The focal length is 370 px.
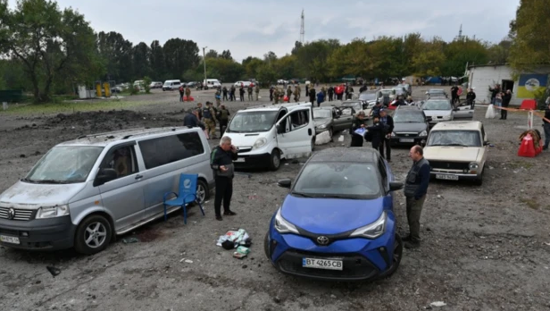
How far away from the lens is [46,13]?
3992 cm

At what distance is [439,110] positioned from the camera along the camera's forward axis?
61.2 ft

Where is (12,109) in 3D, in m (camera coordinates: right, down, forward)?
(-25.76, -4.50, 35.99)

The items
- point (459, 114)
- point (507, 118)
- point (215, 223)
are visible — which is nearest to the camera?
point (215, 223)

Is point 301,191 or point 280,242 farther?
point 301,191

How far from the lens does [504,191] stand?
29.4ft

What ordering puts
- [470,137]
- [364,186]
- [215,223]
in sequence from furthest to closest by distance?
[470,137], [215,223], [364,186]

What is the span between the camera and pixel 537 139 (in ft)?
41.6

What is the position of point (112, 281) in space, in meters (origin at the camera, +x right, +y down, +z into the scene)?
(-2.31, 1.79, 5.22)

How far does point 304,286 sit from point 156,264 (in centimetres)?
236

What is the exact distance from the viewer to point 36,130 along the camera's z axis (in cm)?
2060

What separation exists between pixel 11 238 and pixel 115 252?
152 centimetres

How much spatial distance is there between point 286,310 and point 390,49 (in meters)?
70.1

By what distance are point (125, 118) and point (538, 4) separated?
30693 millimetres

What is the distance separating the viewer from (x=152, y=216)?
7100 mm

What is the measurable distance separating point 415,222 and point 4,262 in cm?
671

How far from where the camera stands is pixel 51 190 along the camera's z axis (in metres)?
5.83

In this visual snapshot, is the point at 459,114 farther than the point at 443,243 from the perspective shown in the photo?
Yes

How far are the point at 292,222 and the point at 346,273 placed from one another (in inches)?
36.7

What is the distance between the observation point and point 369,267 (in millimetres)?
4429

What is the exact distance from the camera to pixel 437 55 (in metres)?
64.3

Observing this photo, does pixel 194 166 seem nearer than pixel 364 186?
No

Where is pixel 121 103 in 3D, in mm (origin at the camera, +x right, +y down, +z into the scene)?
(-17330, -5910, 41522)
